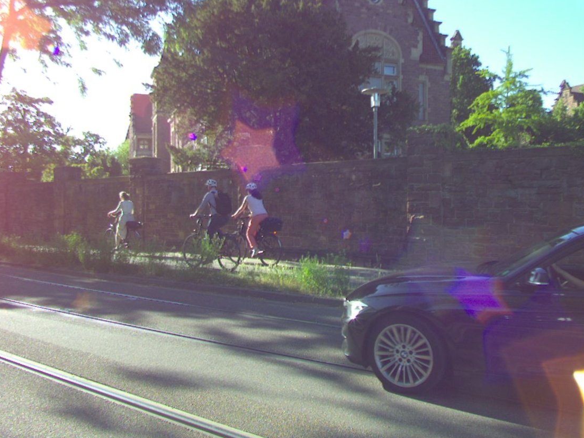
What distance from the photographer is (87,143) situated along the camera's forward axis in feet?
261

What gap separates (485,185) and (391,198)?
1967 millimetres

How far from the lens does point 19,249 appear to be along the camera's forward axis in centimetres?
1481

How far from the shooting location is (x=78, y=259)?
1178 centimetres

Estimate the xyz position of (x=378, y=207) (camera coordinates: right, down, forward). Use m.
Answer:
(1.84, -0.25, 11.15)

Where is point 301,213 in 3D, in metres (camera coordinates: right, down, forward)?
(0.23, -0.13, 12.44)

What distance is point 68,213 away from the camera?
1908cm

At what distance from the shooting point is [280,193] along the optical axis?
42.2 ft

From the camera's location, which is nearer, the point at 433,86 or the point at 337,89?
the point at 337,89

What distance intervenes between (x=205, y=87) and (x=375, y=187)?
32.2ft

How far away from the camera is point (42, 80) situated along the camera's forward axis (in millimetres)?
19994

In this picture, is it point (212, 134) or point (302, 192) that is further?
point (212, 134)

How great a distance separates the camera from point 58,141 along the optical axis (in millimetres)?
44897

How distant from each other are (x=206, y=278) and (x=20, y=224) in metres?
14.9

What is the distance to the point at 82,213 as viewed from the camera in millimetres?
18460

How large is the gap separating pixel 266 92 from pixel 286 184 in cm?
654

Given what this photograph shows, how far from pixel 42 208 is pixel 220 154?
7.10 meters

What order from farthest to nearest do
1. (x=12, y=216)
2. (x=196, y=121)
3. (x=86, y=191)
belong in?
(x=12, y=216) → (x=196, y=121) → (x=86, y=191)

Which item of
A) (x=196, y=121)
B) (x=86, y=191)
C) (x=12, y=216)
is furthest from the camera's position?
(x=12, y=216)

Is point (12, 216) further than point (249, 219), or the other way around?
point (12, 216)

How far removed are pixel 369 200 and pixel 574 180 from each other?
13.0 ft

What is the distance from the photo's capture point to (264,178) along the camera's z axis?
13122 millimetres

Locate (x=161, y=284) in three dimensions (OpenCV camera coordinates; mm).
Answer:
(-2468, 1202, 10105)
